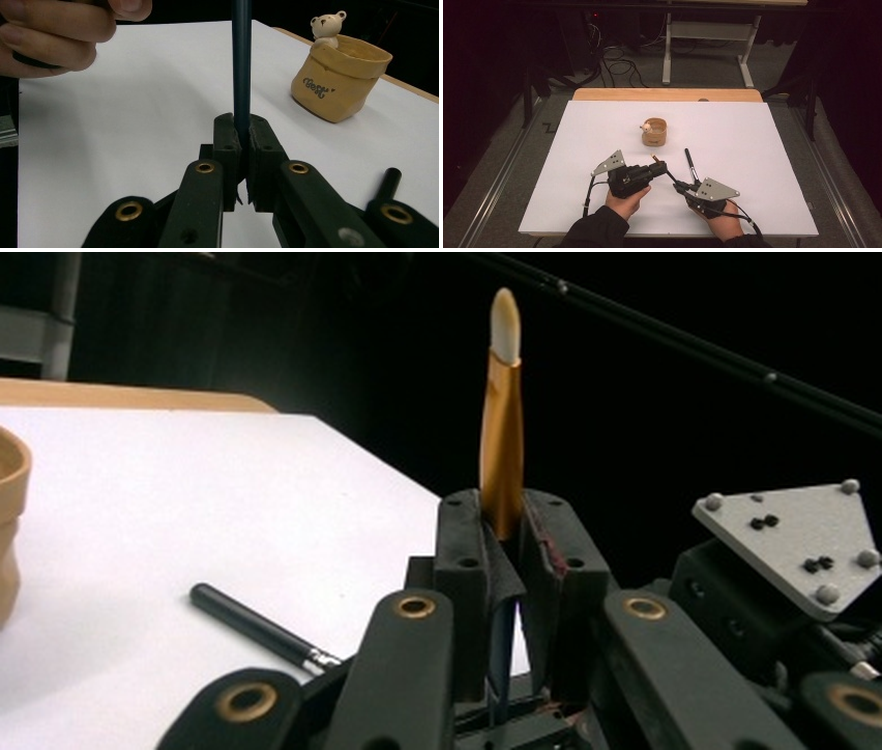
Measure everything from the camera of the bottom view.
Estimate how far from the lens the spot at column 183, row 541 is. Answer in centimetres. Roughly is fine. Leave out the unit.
31
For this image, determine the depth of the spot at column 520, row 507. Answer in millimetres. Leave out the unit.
102
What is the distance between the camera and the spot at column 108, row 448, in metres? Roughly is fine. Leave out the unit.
0.36
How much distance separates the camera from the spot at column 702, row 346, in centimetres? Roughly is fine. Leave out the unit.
99
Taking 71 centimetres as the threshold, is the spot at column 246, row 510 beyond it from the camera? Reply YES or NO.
NO
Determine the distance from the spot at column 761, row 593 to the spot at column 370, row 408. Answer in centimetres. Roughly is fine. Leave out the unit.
138
